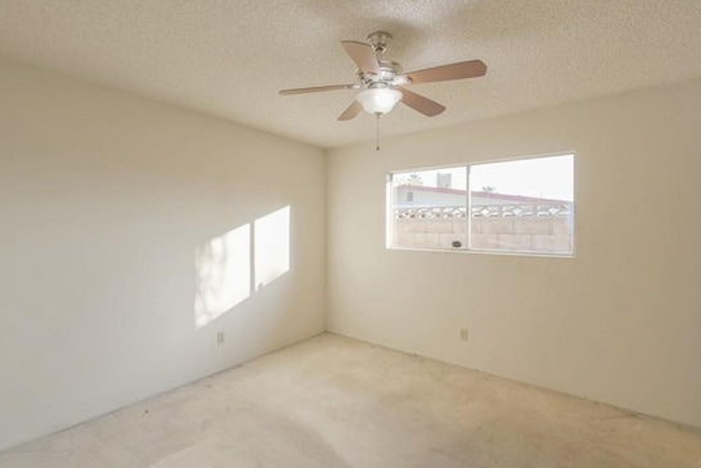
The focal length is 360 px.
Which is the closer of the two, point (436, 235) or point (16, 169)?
point (16, 169)

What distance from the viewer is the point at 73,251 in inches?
95.5

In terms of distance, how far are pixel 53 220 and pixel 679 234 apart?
4394 millimetres

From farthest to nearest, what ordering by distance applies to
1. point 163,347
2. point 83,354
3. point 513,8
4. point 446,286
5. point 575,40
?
point 446,286 > point 163,347 > point 83,354 > point 575,40 > point 513,8

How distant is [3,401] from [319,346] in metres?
2.78

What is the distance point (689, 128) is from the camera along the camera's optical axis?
2.68 m

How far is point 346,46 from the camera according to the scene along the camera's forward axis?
4.97ft

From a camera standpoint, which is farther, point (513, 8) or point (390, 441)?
point (390, 441)

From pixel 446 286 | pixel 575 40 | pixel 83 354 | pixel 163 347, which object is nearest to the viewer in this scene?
pixel 575 40

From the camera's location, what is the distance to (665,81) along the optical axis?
268 cm

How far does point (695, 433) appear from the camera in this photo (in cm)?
262

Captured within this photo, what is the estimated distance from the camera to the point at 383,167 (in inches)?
167

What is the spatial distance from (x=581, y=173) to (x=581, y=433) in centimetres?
195

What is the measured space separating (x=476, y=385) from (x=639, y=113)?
2523 millimetres

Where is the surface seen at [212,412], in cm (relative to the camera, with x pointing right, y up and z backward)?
(-105, -135, -267)

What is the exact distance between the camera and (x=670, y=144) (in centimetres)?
275

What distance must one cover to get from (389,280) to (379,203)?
91 cm

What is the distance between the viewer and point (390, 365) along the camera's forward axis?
3.70 meters

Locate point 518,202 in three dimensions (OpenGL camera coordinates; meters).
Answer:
(1.55, 0.30, -3.46)

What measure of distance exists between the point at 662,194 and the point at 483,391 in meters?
2.04

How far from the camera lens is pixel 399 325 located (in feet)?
13.6

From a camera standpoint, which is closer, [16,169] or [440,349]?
[16,169]

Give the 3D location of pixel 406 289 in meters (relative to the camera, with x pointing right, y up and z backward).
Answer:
(0.61, -0.62, -4.08)
